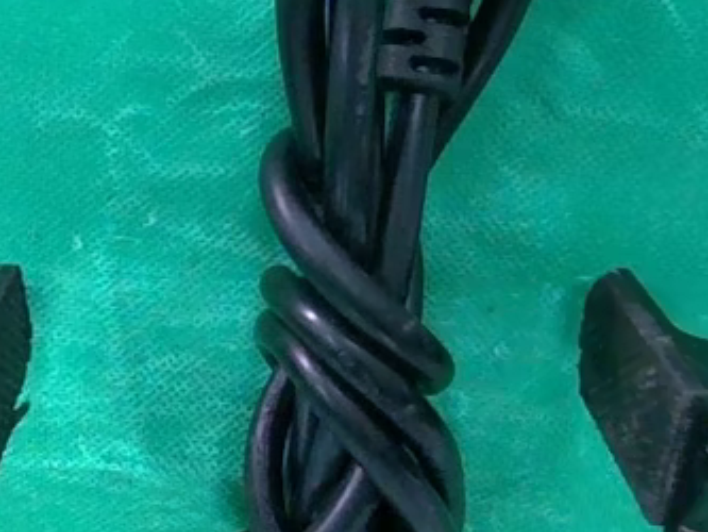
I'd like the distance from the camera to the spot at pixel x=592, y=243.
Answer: Along the camera's viewing axis, the spot at pixel x=592, y=243 is 0.187 m out.
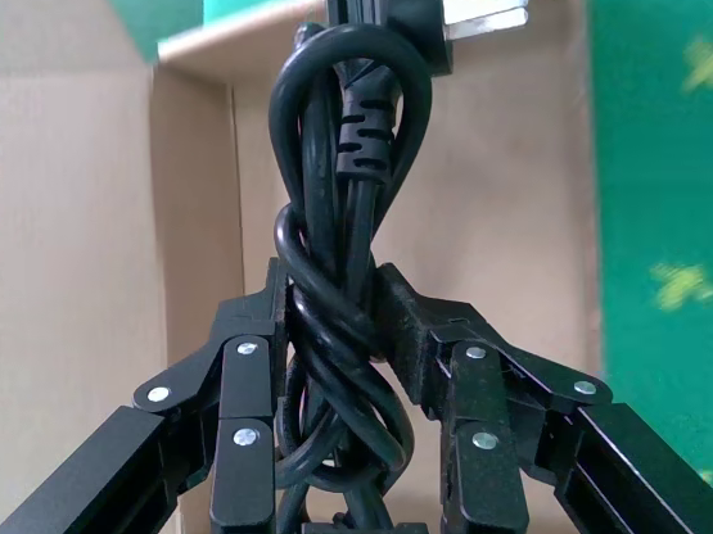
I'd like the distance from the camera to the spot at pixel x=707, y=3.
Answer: Along the camera's viewing axis, the spot at pixel x=707, y=3 is 0.229 m out.
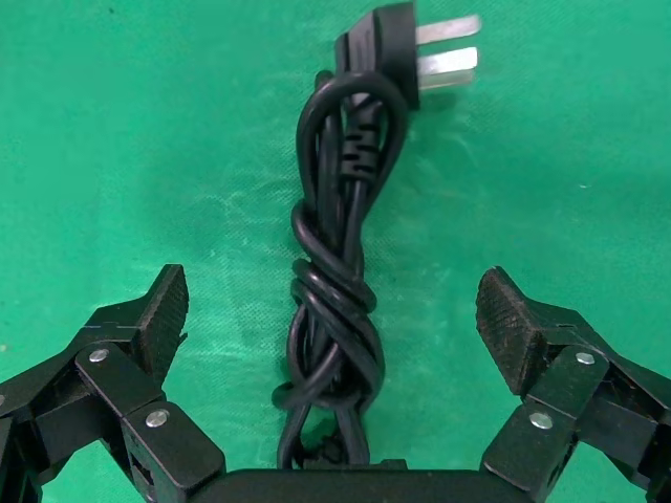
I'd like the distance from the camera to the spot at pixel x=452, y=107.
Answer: Along the camera's viewing axis, the spot at pixel x=452, y=107 is 0.203 m out.
